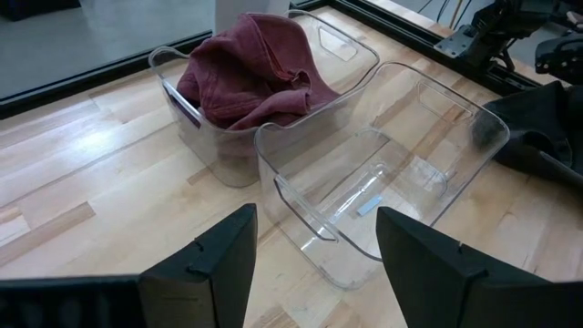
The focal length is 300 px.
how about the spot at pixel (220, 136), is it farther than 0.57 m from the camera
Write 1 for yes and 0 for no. 0
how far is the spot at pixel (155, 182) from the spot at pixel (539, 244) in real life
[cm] 47.1 cm
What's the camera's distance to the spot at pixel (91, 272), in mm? 279 mm
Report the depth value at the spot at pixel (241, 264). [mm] 83 mm
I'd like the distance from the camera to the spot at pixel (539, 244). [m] 0.356 m
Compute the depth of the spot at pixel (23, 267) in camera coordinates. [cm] 27.6 cm
